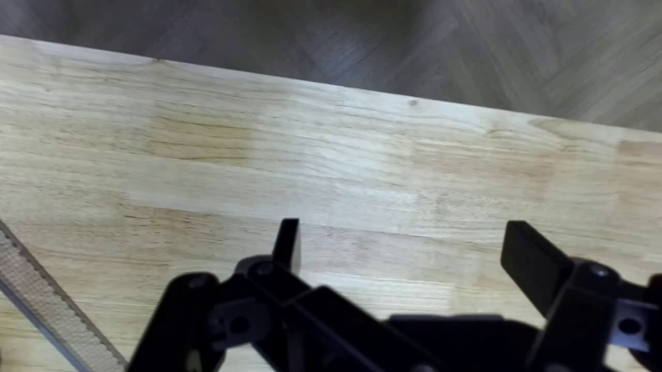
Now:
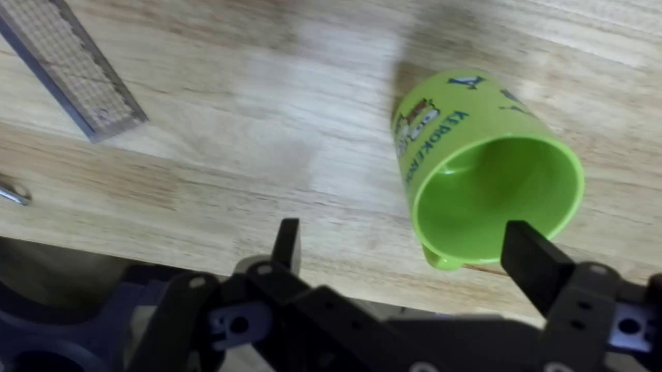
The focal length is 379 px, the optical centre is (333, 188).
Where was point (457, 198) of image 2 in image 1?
out of view
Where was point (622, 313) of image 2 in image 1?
on the gripper
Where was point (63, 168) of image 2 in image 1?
out of view
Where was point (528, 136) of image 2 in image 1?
out of view
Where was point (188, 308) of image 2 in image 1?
on the gripper
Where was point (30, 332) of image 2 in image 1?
out of view
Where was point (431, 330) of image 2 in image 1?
on the gripper
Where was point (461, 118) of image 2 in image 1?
out of view
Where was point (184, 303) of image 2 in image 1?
on the gripper
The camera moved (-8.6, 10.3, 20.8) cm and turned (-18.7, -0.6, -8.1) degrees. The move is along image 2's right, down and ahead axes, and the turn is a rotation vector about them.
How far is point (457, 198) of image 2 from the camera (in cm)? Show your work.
Same point in image 1: out of view, so can't triangulate
Depth by eye ≈ 26.3 cm
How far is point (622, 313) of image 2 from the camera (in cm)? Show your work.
Same point in image 1: it moves with the camera, so can't triangulate
Depth by eye ≈ 11.3 cm
